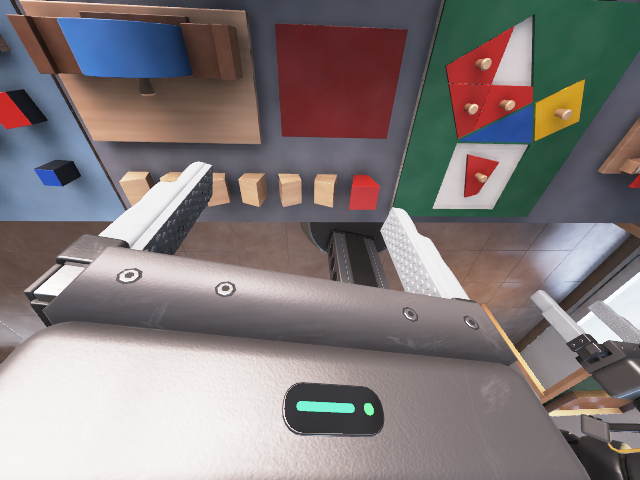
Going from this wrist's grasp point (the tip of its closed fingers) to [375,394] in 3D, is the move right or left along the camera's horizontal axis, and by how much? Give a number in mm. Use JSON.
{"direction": "right", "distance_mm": 20}

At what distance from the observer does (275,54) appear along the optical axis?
35.5cm

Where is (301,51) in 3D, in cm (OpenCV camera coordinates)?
(-2.7, -27.8, 35.2)

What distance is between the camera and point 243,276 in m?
0.06

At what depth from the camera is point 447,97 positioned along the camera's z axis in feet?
1.26

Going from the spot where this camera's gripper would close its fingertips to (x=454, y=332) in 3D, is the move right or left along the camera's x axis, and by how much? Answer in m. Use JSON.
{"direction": "right", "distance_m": 0.047}

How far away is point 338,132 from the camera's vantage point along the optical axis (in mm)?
424

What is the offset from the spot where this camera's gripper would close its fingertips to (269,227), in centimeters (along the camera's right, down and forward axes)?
(-29.7, -5.1, 129.6)

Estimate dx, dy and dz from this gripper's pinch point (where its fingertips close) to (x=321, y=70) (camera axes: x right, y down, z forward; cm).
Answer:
(1.1, -23.7, 21.7)

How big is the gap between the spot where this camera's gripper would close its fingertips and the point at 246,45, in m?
0.32

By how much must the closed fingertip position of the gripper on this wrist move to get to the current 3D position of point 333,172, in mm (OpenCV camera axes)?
(36, -109, 323)

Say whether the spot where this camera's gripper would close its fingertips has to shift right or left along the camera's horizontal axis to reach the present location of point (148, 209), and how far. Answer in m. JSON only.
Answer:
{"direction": "left", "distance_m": 0.056}

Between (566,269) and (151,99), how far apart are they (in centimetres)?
259.0

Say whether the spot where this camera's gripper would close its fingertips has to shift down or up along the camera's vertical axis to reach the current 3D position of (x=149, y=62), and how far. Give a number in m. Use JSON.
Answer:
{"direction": "up", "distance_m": 0.180}

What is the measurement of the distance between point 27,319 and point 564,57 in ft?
10.62

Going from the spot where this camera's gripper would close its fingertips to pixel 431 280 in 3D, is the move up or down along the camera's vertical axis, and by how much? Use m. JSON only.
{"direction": "down", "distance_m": 0.042}

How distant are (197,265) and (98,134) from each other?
50.9 centimetres

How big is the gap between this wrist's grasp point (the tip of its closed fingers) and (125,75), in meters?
0.30

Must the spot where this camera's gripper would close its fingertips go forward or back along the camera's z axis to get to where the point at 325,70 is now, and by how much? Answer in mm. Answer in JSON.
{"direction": "forward", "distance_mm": 217}

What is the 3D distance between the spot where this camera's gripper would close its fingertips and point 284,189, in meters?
0.31
